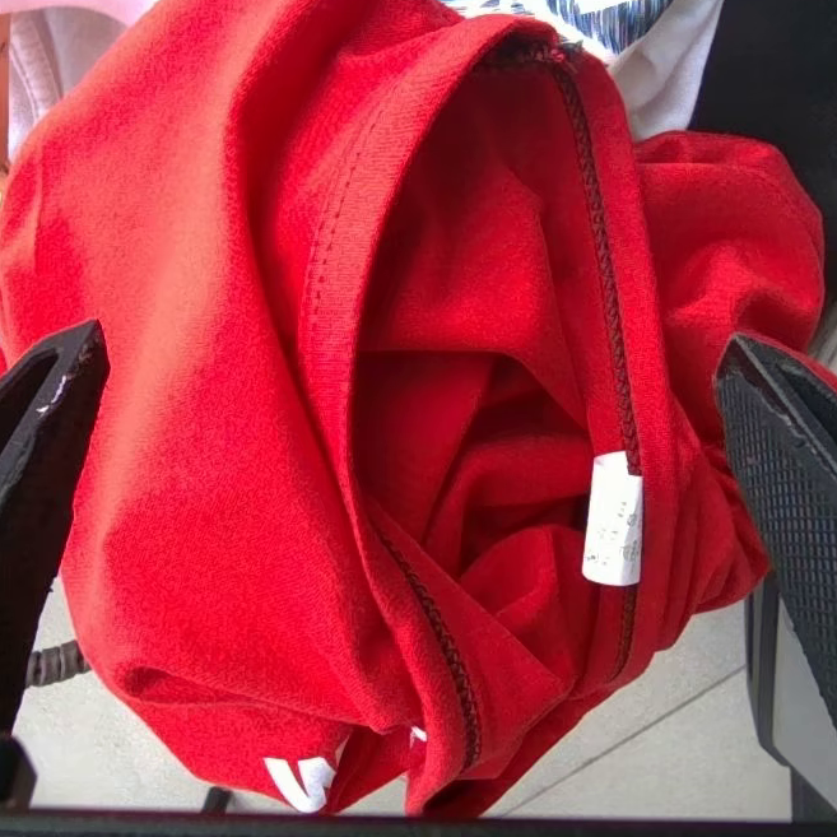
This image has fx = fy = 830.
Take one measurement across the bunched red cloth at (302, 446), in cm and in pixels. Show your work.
Actual size ~ 16.1 cm
Edges: (89, 661), (627, 121)
Apparent size = sqrt((627 - 89)**2 + (661 - 121)**2) = 762 px
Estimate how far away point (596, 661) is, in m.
0.194
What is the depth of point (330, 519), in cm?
15.6
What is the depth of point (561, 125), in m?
0.174
